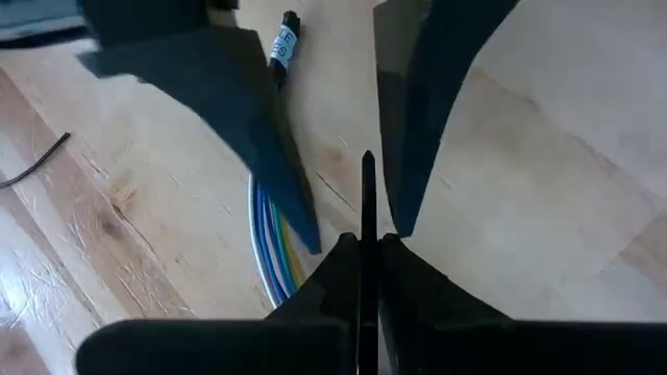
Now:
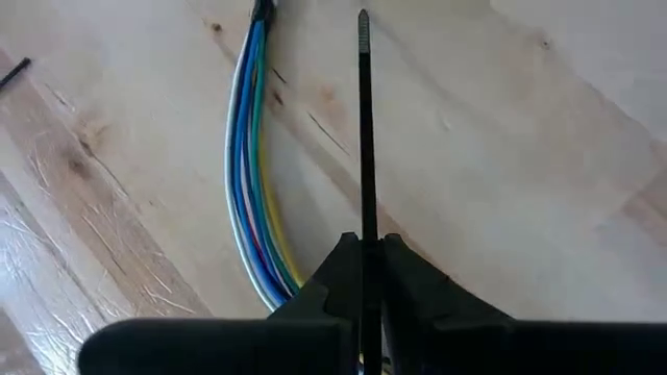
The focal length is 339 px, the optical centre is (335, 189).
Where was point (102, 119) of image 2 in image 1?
[132, 184]
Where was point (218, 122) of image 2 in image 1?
[236, 184]
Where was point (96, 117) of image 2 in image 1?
[127, 183]
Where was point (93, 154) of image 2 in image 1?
[124, 217]
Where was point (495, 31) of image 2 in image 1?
[485, 92]
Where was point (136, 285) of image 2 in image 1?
hidden
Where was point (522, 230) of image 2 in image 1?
[525, 279]
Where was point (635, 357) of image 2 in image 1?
on the gripper
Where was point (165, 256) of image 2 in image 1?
[191, 311]
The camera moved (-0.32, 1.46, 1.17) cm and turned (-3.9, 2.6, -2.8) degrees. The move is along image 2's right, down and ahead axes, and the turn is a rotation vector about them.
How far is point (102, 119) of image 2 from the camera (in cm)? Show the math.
In image 1: (132, 184)
Lens distortion: small
Without the rotation = (132, 184) rotated by (3.9, -2.6, 2.8) degrees = (111, 150)
Disparity in y = 150 − 119 = 31 px
Pixels from centre = 150 − 189 = -39 px
Depth = (focal length × move down − pixels from centre × move ahead) / disparity = (339 × 1.46 − (-39) × 1.17) / 31 = (494.94 − (-45.63)) / 31 = 540.57 / 31 = 17.4 cm
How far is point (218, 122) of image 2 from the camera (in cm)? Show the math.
In image 1: (236, 184)
Lens distortion: small
Without the rotation = (236, 184) rotated by (3.9, -2.6, 2.8) degrees = (220, 155)
Disparity in y = 155 − 122 = 33 px
Pixels from centre = 155 − 189 = -34 px
Depth = (focal length × move down − pixels from centre × move ahead) / disparity = (339 × 1.46 − (-34) × 1.17) / 33 = (494.94 − (-39.78)) / 33 = 534.72 / 33 = 16.2 cm
